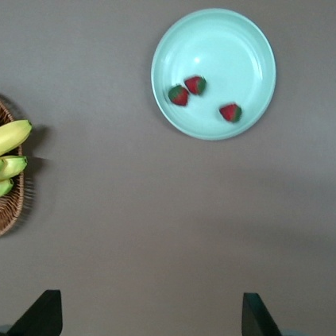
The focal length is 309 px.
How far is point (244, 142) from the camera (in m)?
0.540
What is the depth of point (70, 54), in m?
0.520
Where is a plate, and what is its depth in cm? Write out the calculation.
Location: (233, 47)
Edges: (151, 74), (276, 74)
Apparent span = 276 - 151 = 125 px
Physical span ≈ 20.1 cm
Distance from the camera = focal length · physical span / apparent span = 309 · 20.1 / 125 = 49.7 cm
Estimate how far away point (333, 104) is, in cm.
52.0
